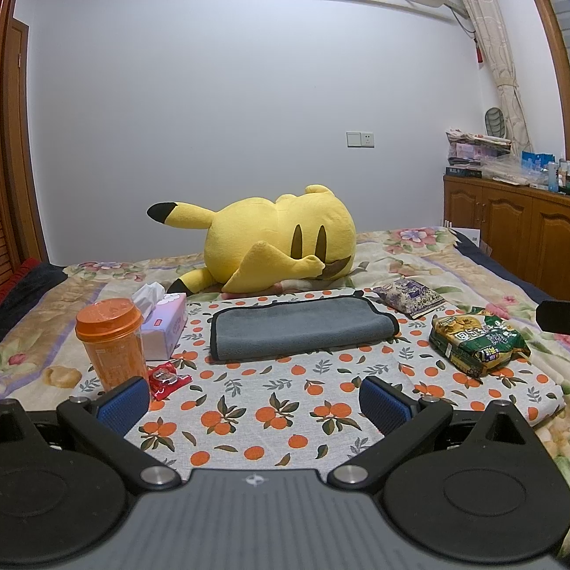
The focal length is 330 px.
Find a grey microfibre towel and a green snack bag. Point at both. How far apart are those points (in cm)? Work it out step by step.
Grey microfibre towel: pixel (296, 327), depth ≈ 54.2 cm
Green snack bag: pixel (476, 341), depth ≈ 39.4 cm
Offset in the image plane ≈ 25.4 cm
Depth offset = 54.2 − 39.4 = 14.8 cm
Total distance = √(offset in the image plane² + depth offset²) = √(25.4² + 14.8²) = 29.4 cm
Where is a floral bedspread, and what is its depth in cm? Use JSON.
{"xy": [288, 410], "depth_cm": 37.7}
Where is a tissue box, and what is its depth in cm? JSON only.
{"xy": [164, 325], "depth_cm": 49.5}
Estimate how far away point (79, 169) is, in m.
1.60
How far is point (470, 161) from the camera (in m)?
1.49
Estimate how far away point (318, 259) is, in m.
0.75
